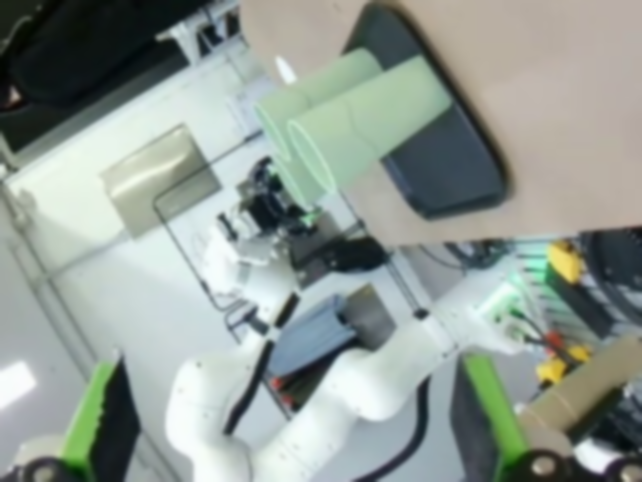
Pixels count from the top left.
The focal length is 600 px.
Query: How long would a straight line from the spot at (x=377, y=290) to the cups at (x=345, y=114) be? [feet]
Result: 13.0 feet
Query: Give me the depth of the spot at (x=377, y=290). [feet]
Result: 14.7 feet
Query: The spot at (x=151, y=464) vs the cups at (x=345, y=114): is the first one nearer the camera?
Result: no
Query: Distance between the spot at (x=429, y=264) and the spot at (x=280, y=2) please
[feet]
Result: 11.0 feet
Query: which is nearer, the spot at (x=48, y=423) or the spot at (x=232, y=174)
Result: the spot at (x=48, y=423)
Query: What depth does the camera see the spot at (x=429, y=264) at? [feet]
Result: 13.5 feet
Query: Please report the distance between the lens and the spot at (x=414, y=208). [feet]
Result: 3.0 feet
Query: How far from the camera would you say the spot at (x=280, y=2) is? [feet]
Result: 3.0 feet
